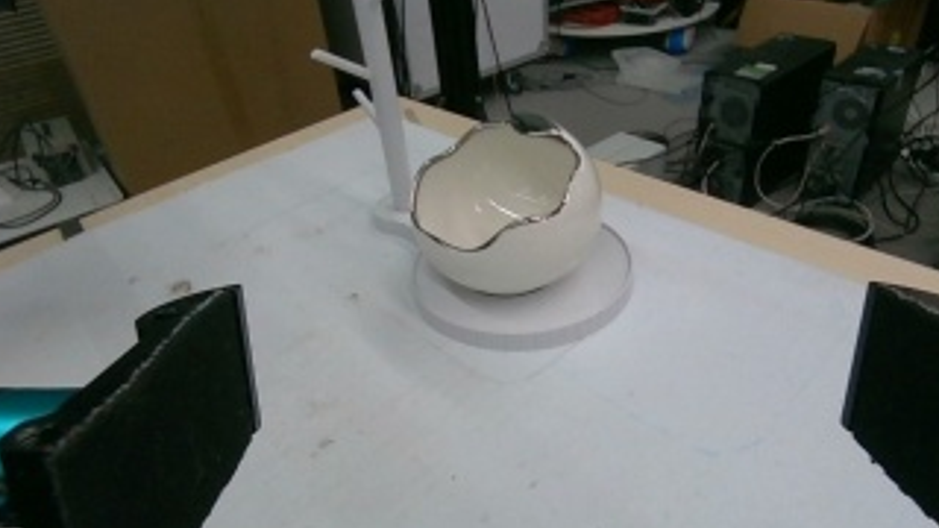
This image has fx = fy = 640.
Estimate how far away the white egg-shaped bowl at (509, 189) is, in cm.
45.0
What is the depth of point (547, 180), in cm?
46.3
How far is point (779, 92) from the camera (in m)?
1.605
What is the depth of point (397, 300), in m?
0.488
